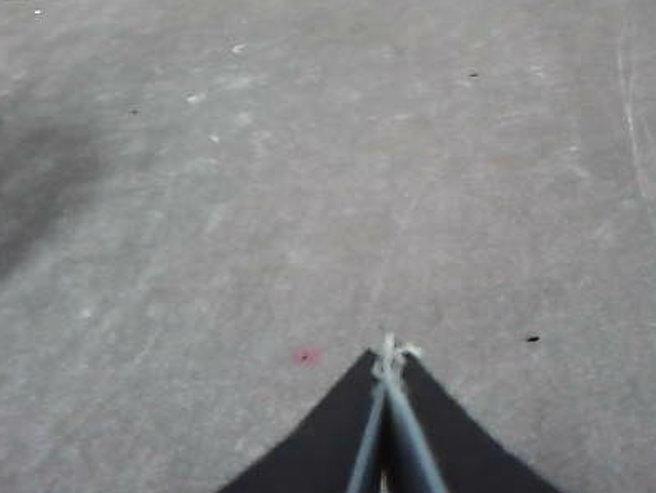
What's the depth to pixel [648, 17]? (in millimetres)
About 506 millimetres.
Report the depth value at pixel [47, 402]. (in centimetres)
About 30.1 centimetres.
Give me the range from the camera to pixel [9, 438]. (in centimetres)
About 28.9 centimetres.
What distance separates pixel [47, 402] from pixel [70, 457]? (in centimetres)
About 3.3 centimetres.
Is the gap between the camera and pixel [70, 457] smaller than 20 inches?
Yep.
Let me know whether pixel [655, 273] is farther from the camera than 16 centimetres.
Yep.
